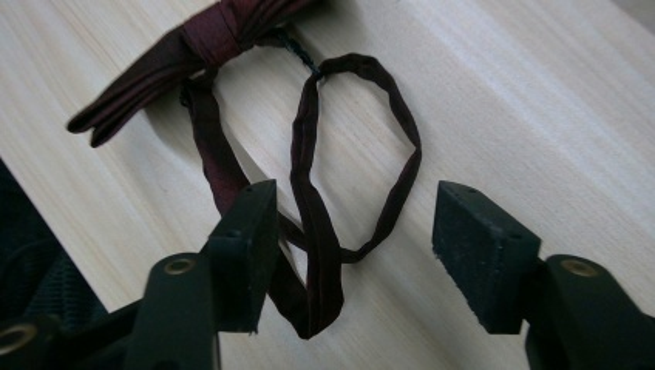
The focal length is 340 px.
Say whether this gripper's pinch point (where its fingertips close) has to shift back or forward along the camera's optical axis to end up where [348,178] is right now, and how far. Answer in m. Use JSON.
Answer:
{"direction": "forward", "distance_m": 0.026}

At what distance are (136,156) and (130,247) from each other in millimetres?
42

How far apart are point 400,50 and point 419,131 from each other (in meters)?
0.035

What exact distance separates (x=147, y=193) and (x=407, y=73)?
0.416 ft

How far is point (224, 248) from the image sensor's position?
0.225ft

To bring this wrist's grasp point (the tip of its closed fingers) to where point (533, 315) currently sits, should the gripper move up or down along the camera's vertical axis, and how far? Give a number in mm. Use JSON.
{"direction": "down", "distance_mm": 20}

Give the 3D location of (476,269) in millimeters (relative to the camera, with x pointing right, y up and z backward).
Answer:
(34, -19, -77)

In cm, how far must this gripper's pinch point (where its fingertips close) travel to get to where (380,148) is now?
3.5

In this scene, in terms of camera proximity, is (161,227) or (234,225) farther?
(161,227)

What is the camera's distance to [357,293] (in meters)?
0.135

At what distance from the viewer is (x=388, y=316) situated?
132 mm

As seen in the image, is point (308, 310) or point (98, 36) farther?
point (98, 36)

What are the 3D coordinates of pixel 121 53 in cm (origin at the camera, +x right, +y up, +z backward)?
(-10.0, 6.4, -16.2)

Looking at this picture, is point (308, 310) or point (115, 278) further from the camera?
point (115, 278)

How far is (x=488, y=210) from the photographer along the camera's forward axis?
78mm

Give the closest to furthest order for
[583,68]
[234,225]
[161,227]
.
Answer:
1. [234,225]
2. [583,68]
3. [161,227]

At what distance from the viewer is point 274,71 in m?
0.147

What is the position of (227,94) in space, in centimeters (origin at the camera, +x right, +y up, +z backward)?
(-4.4, 4.0, -15.0)

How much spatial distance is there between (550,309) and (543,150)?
0.275 feet

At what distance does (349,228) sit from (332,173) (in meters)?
0.024

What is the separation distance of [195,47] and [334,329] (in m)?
0.122

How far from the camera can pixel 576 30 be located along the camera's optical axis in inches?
4.95

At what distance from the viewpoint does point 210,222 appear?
0.484ft

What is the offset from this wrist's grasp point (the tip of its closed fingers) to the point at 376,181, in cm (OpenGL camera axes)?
(1.1, 0.8, -2.4)

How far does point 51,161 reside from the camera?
16.5 cm

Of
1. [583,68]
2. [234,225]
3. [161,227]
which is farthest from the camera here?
[161,227]

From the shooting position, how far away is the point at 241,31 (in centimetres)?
12.4
